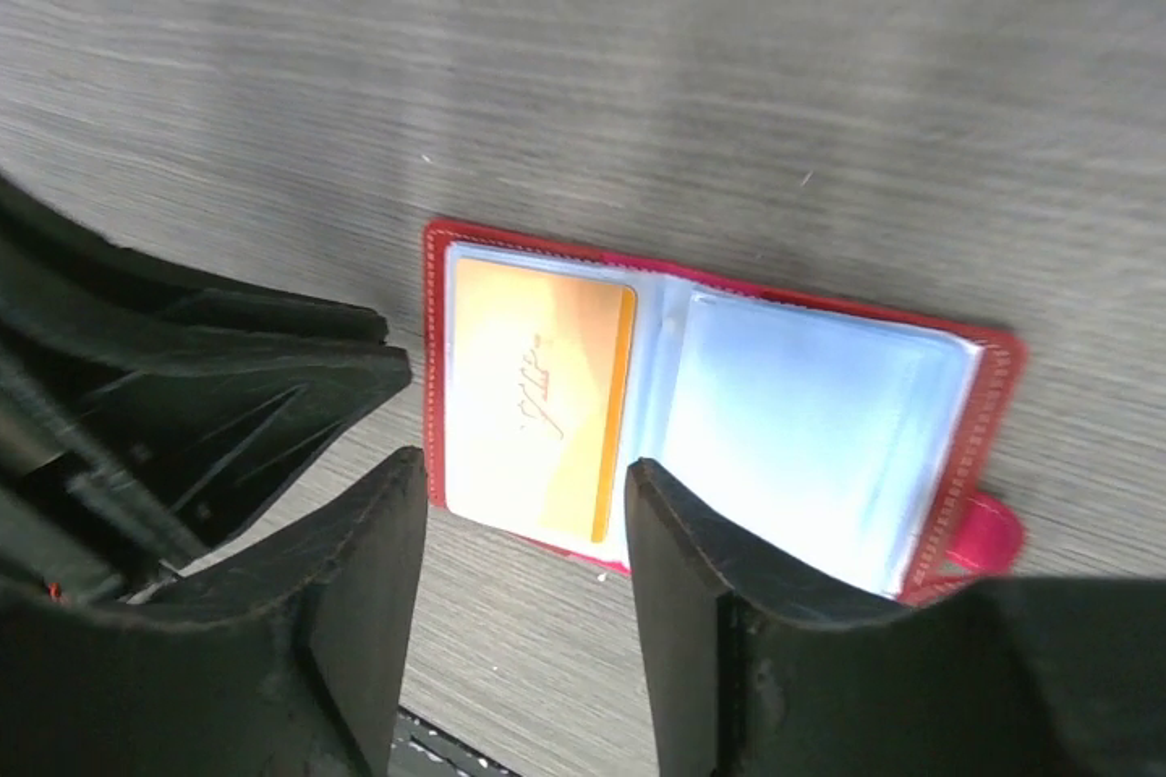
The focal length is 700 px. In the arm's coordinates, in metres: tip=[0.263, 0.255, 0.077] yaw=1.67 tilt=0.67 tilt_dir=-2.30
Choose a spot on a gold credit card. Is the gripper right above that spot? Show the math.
Gold credit card: pixel (541, 322)
Where the gripper would land: (622, 383)
Gap right in the image ≈ -0.025 m
Gap up in the image ≈ 0.015 m
Image right, in the arm's axes = (cos(yaw), sin(yaw)) = (cos(1.67), sin(1.67)) = (-0.099, 0.995)
Image up, in the arm's axes = (-sin(yaw), cos(yaw)) = (-0.995, -0.099)
Move = gap right × image right + gap up × image up = -0.025 × (-0.099, 0.995) + 0.015 × (-0.995, -0.099) = (-0.012, -0.026) m
Target = tip + move = (0.263, 0.255) + (-0.012, -0.026) = (0.251, 0.229) m
Length of the move = √((-0.012)² + (-0.026)²) = 0.029 m
Lined up (within 0.02 m)? 0.029 ≥ 0.02, so no
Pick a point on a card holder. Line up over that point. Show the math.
Card holder: pixel (813, 403)
Where the gripper would land: (622, 383)
Gap right in the image ≈ 0.050 m
Gap up in the image ≈ 0.005 m (measured in the arm's xy plane; from this camera angle, the point appears below the landing spot)
Image right, in the arm's axes = (cos(yaw), sin(yaw)) = (cos(1.67), sin(1.67)) = (-0.099, 0.995)
Image up, in the arm's axes = (-sin(yaw), cos(yaw)) = (-0.995, -0.099)
Move = gap right × image right + gap up × image up = 0.050 × (-0.099, 0.995) + 0.005 × (-0.995, -0.099) = (-0.010, 0.049) m
Target = tip + move = (0.263, 0.255) + (-0.010, 0.049) = (0.253, 0.304) m
Length of the move = √((-0.010)² + 0.049²) = 0.050 m
Lined up already (within 0.02 m)? 0.050 ≥ 0.02, so no
